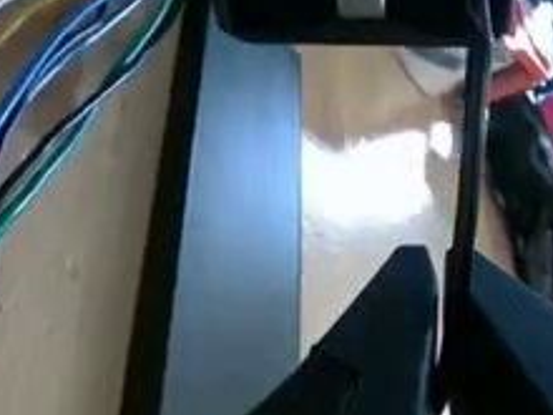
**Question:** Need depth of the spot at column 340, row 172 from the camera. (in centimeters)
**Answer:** approximately 30.6 cm

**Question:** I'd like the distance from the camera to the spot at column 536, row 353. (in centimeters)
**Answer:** approximately 7.3 cm

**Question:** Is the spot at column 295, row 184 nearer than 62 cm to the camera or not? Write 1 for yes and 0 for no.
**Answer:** 1

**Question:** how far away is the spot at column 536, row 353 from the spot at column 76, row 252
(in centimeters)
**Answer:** approximately 11.5 cm

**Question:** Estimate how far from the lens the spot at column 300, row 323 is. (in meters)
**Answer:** approximately 0.234 m

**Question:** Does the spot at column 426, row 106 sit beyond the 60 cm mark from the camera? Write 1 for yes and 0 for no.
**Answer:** 0

